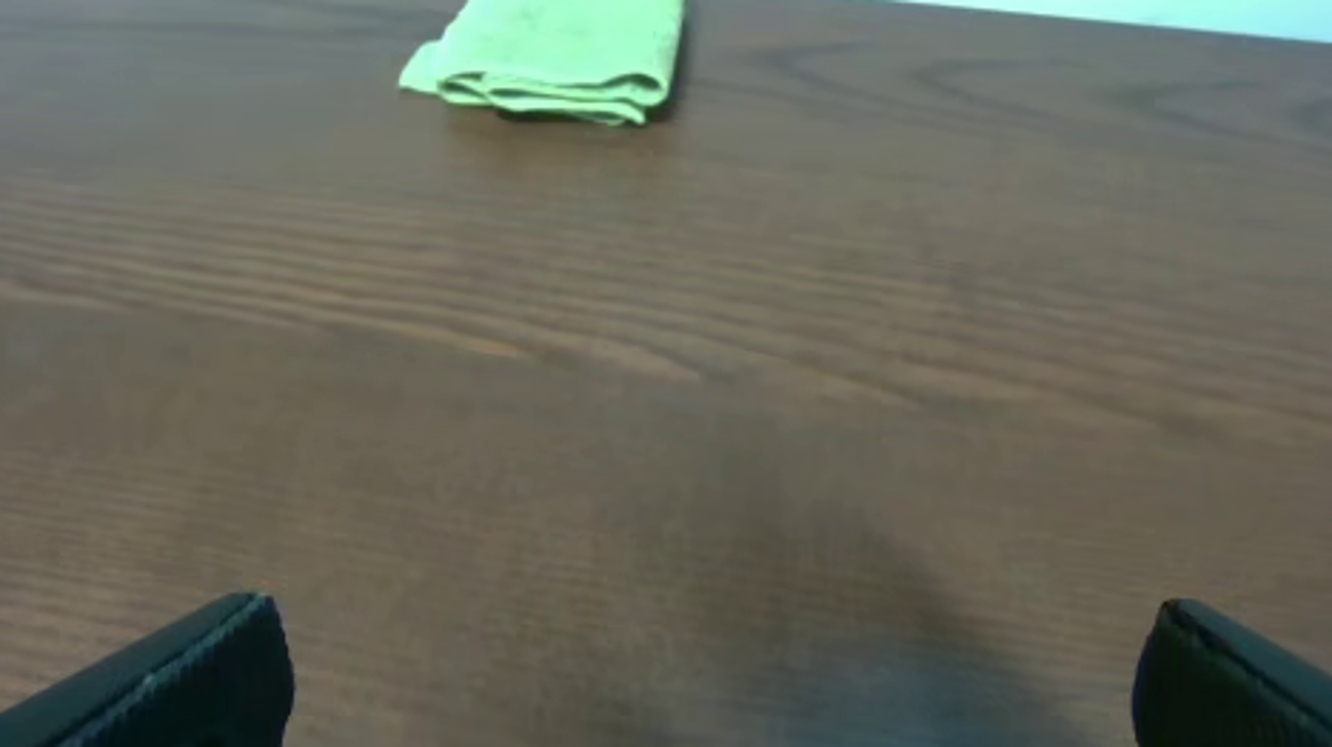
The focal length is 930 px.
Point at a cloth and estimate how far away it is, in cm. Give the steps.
Position in the image: (557, 44)
Opposite edges: (456, 20), (677, 47)
Apparent span = sqrt((677 - 456)**2 + (47 - 20)**2) = 223 px
True span ~ 11.4 cm
Depth = focal length * true span / apparent span = 930 * 11.4 / 223 = 47.5 cm
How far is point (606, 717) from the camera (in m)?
0.24
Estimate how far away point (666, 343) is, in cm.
34.1
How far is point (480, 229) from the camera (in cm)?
38.9
